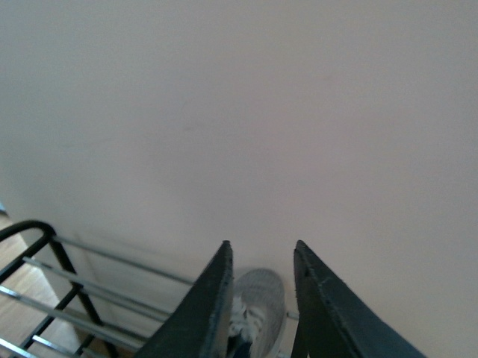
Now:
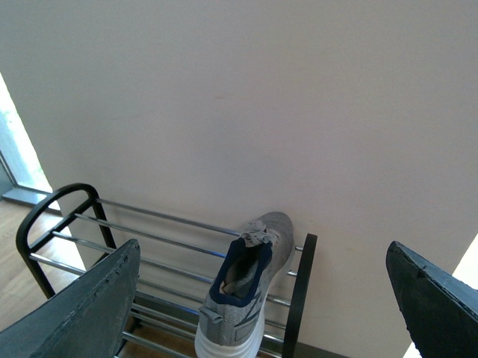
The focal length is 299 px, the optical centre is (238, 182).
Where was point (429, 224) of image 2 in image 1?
[460, 296]
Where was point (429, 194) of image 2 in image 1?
[462, 261]
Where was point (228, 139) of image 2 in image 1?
[204, 179]
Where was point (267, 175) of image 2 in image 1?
[253, 224]
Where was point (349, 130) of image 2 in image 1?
[359, 179]
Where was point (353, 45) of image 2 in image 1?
[370, 69]
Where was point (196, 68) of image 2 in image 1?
[158, 92]
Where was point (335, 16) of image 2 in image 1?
[346, 28]
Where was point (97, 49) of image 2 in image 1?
[35, 62]
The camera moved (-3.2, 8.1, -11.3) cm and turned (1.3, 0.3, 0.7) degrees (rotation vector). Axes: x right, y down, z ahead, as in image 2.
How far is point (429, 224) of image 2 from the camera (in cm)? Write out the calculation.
Same point in image 1: (460, 296)
Lens distortion: small
With the camera's turn undone = (460, 296) rotated by (-1.3, -0.3, -0.7) degrees = (461, 301)
Disparity in y = 301 - 224 = 77 px
Pixels from centre = 301 - 182 = 119 px
Depth = (focal length · move down - pixels from centre · move ahead) / disparity = (299 · 8.1 - 119 · (-11.3)) / 77 = (2421.9 - (-1344.7)) / 77 = 3766.6 / 77 = 48.9 cm
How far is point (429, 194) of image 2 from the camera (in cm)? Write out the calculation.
Same point in image 1: (462, 261)
Lens distortion: small
With the camera's turn undone = (462, 261) rotated by (-1.3, -0.3, -0.7) degrees = (462, 265)
Disparity in y = 265 - 194 = 71 px
Pixels from centre = 265 - 182 = 83 px
Depth = (focal length · move down - pixels from centre · move ahead) / disparity = (299 · 8.1 - 83 · (-11.3)) / 71 = (2421.9 - (-937.9)) / 71 = 3359.8 / 71 = 47.3 cm
